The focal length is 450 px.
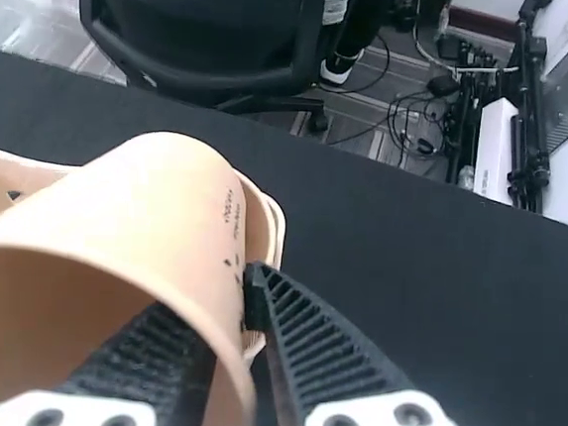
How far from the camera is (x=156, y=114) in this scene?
0.409 meters

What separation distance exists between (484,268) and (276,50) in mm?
565

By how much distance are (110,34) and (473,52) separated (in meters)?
1.194

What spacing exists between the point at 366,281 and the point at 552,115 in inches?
42.18

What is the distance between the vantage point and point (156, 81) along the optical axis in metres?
0.807

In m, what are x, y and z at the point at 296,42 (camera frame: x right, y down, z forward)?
(0.023, -0.300, 0.782)

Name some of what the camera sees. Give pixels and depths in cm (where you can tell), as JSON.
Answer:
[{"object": "chair", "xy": [204, 25], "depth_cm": 73.2}, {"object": "cup", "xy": [105, 253]}]

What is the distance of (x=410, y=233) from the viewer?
1.239ft

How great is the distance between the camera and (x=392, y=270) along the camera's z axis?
1.186 ft

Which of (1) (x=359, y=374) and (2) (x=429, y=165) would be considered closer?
(1) (x=359, y=374)

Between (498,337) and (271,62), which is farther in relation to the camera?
(271,62)

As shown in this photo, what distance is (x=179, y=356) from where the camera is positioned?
9.3 cm

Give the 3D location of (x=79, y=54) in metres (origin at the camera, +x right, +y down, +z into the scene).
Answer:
(-0.646, -0.500, 1.392)

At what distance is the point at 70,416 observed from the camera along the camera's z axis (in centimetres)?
7.4

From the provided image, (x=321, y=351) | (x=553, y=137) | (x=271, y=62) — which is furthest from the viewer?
(x=553, y=137)

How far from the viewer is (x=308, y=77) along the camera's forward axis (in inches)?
32.87

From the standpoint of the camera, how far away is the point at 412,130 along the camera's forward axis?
1365mm

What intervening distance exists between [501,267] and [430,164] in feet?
3.248
